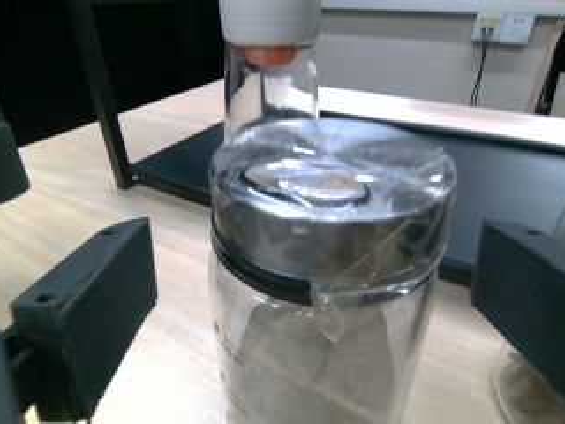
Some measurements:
Operator: distance from camera to the surface at (23,352)?
Robot: The estimated depth of the surface at (23,352) from the camera is 6.2 cm.
Operator: What's the additional depth of the surface at (133,177) compared with the surface at (32,352)?
Robot: The surface at (133,177) is more remote from the camera than the surface at (32,352) by 36.5 cm.
Operator: Report the depth value at the surface at (329,39).
Robot: In camera coordinates, the surface at (329,39) has a depth of 190.9 cm.
Operator: Please tell me the depth of the surface at (454,394) as seen from the camera.
Robot: The surface at (454,394) lies at roughly 20.7 cm from the camera.
Operator: Looking at this photo, is the surface at (50,352) farther from the camera than the surface at (373,105)?
Robot: no
Operator: The surface at (32,352) to the surface at (373,105), how far?
Robot: The real-world distance between the surface at (32,352) and the surface at (373,105) is approximately 62.8 cm.
Operator: How much distance lies between the surface at (329,39) and the surface at (50,352), point to point?
Robot: In the real scene, the surface at (329,39) and the surface at (50,352) are separated by 206.3 cm, point to point.
